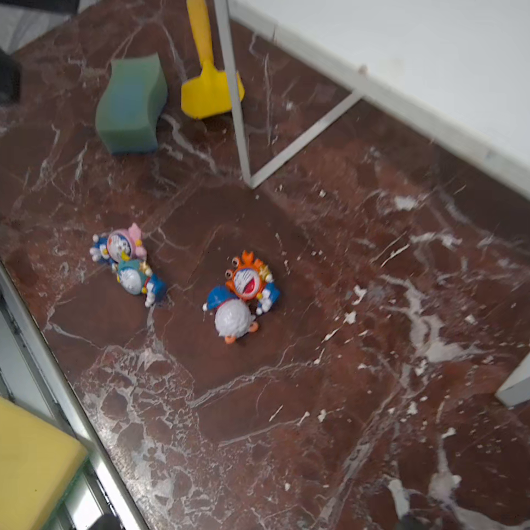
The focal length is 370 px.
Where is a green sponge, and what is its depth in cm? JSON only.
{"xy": [131, 105], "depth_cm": 40.2}
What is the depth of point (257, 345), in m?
0.32
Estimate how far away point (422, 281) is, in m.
0.32
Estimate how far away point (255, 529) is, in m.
0.26
